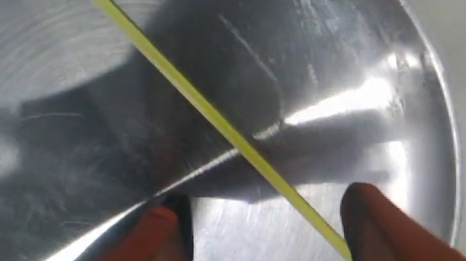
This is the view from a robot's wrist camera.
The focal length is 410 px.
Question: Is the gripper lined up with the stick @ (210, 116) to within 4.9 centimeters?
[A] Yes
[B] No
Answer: A

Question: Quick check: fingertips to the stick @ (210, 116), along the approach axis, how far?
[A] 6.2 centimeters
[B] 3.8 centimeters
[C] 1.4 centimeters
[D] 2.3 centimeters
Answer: A

